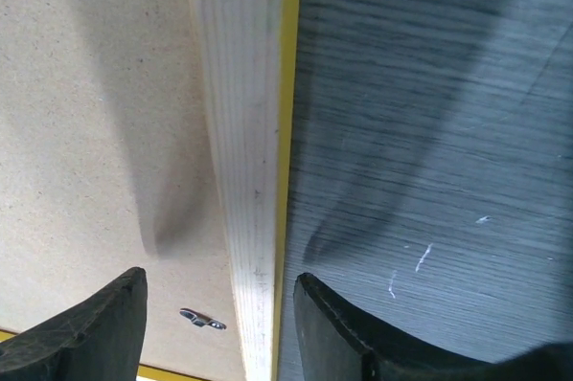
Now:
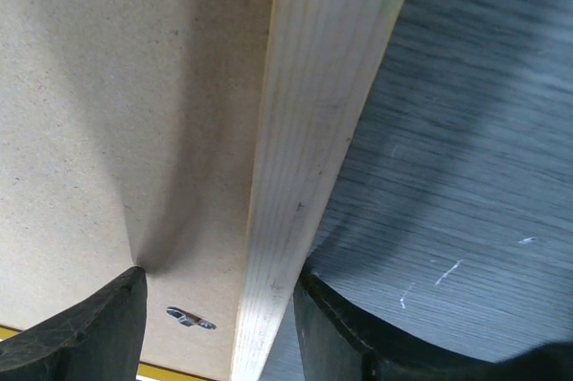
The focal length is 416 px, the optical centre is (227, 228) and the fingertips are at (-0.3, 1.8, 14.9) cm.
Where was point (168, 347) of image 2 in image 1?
[188, 352]
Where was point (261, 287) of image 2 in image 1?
[247, 274]
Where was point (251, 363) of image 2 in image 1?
[260, 359]
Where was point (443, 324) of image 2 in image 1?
[435, 312]
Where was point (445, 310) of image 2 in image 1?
[432, 297]
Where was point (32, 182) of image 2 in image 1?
[51, 195]
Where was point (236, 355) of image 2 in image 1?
[244, 352]
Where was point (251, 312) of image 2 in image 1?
[245, 302]
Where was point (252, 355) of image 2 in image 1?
[258, 350]
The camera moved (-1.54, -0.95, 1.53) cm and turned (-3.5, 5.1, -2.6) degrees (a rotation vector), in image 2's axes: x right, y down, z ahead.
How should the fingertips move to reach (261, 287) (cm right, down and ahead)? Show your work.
Same point in image 1: (247, 274)
Lens distortion: small
With the camera's turn undone = (247, 274) rotated by (3.5, -5.1, 2.6) degrees = (208, 248)
Parallax in x = 208 - 261 = -53 px
Pixels from centre = 208 - 227 = -19 px
Depth = (focal length * move right - pixels from centre * move ahead) / parallax = (416 * (-1.54) - (-19) * 1.53) / (-53) = (-640.64 - (-29.07)) / (-53) = -611.57 / (-53) = 11.5 cm
Right of the camera = (x - centre x) * depth / focal length = (261 - 227) * 11.5 / 416 = 0.9 cm
Down from the camera = (y - centre y) * depth / focal length = (287 - 228) * 11.5 / 416 = 1.6 cm
Offset = (right, down, depth) - fingertips = (0.9, 1.6, 11.5) - (-0.3, 1.8, 14.9) = (1.2, -0.2, -3.4) cm
Would the fingertips close on that exact spot? no
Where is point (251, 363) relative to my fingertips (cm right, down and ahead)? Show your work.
Same point in image 1: (260, 359)
Lens distortion: small
With the camera's turn undone = (260, 359) rotated by (3.5, -5.1, 2.6) degrees = (217, 332)
Parallax in x = 217 - 251 = -34 px
Pixels from centre = 217 - 227 = -10 px
Depth = (focal length * move right - pixels from centre * move ahead) / parallax = (416 * (-1.54) - (-10) * 1.53) / (-34) = (-640.64 - (-15.3)) / (-34) = -625.34 / (-34) = 18.4 cm
Right of the camera = (x - centre x) * depth / focal length = (251 - 227) * 18.4 / 416 = 1.1 cm
Down from the camera = (y - centre y) * depth / focal length = (363 - 228) * 18.4 / 416 = 6.0 cm
Offset = (right, down, depth) - fingertips = (1.1, 6.0, 18.4) - (-0.3, 1.8, 14.9) = (1.4, 4.2, 3.5) cm
Would the fingertips close on that exact spot? no
